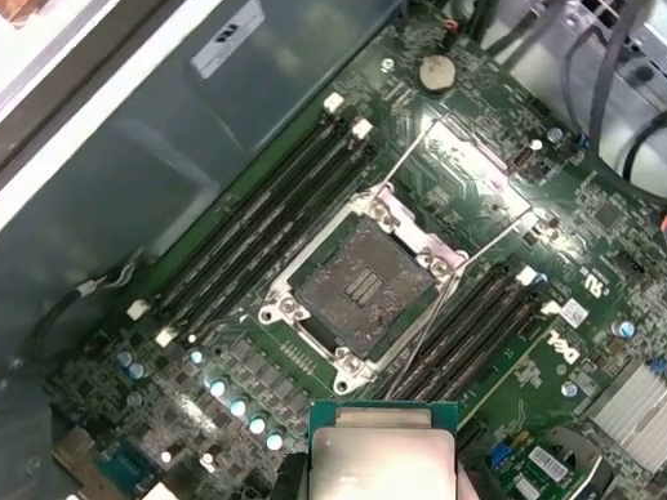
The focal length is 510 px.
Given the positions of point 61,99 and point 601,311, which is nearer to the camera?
point 61,99

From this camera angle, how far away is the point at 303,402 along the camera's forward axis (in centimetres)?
26.9

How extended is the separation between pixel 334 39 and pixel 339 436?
0.189 metres

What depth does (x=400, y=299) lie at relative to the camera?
27.5cm

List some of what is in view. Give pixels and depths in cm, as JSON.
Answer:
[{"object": "cpu", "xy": [381, 496], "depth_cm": 14.7}, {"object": "motherboard", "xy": [587, 210], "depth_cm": 27.9}, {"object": "open socket", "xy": [359, 288], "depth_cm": 27.7}]

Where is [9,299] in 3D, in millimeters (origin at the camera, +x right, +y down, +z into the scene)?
(-118, 18, 190)

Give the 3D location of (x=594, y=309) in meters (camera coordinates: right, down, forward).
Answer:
(0.144, 0.033, 0.275)

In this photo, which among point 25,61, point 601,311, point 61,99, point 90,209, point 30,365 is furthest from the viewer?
point 25,61

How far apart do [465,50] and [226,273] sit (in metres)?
0.181

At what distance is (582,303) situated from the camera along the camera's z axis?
0.905 feet

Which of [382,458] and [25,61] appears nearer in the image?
[382,458]

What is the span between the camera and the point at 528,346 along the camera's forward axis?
24.0 centimetres

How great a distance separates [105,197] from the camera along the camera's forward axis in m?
0.193

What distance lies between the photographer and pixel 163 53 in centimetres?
13.3

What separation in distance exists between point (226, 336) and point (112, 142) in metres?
0.137

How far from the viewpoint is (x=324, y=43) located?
0.804 feet

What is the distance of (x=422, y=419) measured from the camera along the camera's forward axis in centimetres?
15.7

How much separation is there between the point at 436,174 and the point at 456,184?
12mm
